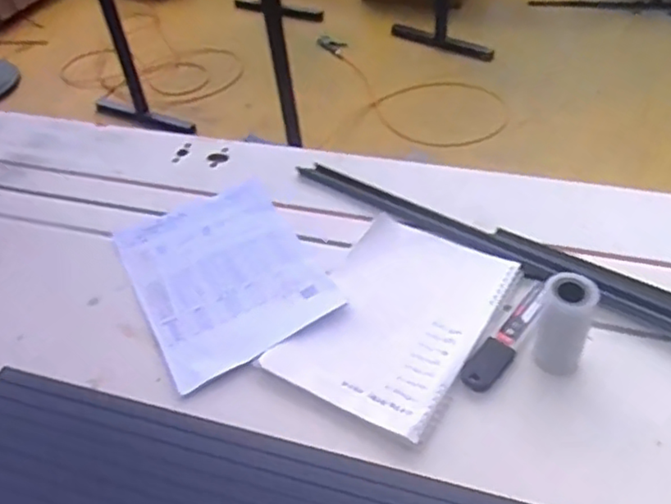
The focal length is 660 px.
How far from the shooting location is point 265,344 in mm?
724

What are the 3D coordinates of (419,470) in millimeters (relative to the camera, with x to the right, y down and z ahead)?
(80, 207, 626)

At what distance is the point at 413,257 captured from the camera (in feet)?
2.587

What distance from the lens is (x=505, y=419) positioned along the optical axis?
65.0 cm

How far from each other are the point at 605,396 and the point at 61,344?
592 millimetres

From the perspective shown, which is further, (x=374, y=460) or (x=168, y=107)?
(x=168, y=107)

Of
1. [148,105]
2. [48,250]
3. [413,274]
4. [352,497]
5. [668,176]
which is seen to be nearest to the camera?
[352,497]

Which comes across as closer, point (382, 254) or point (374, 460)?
point (374, 460)

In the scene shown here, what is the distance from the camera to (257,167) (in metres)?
0.961

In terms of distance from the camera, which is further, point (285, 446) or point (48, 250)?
point (48, 250)

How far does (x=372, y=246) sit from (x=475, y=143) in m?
1.749

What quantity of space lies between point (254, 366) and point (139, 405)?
12.3 cm

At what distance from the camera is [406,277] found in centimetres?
76.8

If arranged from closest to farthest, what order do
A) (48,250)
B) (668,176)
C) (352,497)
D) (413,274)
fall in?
(352,497), (413,274), (48,250), (668,176)

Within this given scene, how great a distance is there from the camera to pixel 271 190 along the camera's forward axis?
91.7cm

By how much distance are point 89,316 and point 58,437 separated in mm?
172

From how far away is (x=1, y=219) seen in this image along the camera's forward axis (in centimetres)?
90.8

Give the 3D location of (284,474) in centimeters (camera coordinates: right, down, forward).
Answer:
(-4.8, 20.9, 62.0)

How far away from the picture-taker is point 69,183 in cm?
94.5

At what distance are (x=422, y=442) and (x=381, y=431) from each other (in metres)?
0.040

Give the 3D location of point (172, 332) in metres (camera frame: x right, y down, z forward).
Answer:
(-0.187, 0.093, 0.761)

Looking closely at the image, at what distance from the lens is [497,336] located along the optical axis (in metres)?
0.708

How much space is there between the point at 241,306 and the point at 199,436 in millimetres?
177
